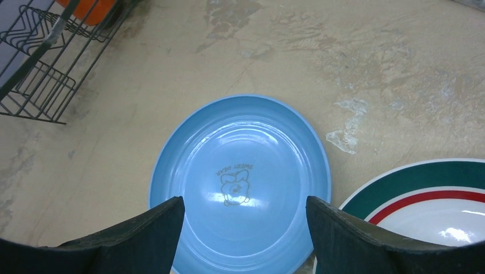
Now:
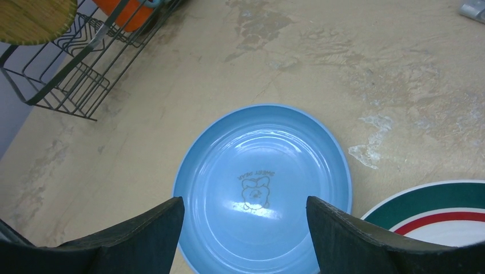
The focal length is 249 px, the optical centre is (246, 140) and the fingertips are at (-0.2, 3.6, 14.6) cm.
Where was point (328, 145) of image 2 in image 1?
[305, 134]
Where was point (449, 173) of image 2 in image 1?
[424, 153]
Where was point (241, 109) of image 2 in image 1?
[215, 102]
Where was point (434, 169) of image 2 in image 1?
[410, 150]
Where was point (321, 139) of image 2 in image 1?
[298, 128]
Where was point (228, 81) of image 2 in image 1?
[200, 73]
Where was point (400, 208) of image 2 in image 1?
[378, 192]
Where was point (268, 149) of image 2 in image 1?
[245, 142]
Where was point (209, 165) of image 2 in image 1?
[185, 162]
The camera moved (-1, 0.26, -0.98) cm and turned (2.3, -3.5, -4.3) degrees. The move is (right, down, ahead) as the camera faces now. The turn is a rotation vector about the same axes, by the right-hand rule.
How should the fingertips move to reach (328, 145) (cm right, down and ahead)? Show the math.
Same point in image 1: (305, 134)
Lens distortion: small
Corrected for the turn = (305, 134) rotated by (-2.3, 3.5, 4.3) degrees = (321, 149)
Shift in x = 321 - 328 = -7 px, too small to triangulate
Estimated depth ≈ 24.6 cm
Right of the camera = (x - centre x) · depth / focal length = (328 - 246) · 24.6 / 249 = 8.1 cm
Down from the camera = (y - centre y) · depth / focal length = (145 - 140) · 24.6 / 249 = 0.5 cm
From the fingertips = (right, down, depth) - fingertips = (8.1, 0.5, 24.6) - (-0.2, 3.6, 14.6) = (8.3, -3.1, 10.0) cm
Between the fingers? no
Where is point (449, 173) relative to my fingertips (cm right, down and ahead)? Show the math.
Same point in image 1: (424, 153)
Lens distortion: small
Corrected for the turn = (424, 153) rotated by (-2.3, 3.5, 4.3) degrees = (447, 179)
Shift in y = 179 - 173 = 6 px, too small to triangulate
Estimated depth ≈ 21.5 cm
Right of the camera ≈ 17.8 cm
Down from the camera ≈ 3.0 cm
From the fingertips = (right, down, depth) - fingertips = (17.8, 3.0, 21.5) - (-0.2, 3.6, 14.6) = (18.0, -0.6, 6.9) cm
Between the fingers? no
